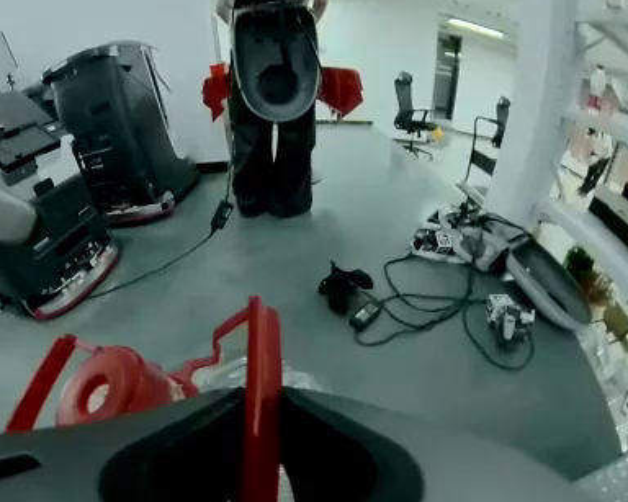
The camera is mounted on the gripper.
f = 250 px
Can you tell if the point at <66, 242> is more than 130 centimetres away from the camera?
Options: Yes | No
No
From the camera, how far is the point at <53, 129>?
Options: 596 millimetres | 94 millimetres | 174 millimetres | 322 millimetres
596 millimetres
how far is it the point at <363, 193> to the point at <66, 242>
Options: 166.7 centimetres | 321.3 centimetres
166.7 centimetres
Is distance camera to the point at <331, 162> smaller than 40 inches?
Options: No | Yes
No
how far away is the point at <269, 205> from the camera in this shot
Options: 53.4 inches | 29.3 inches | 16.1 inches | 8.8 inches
53.4 inches
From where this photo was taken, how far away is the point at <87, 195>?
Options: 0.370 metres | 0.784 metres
0.784 metres
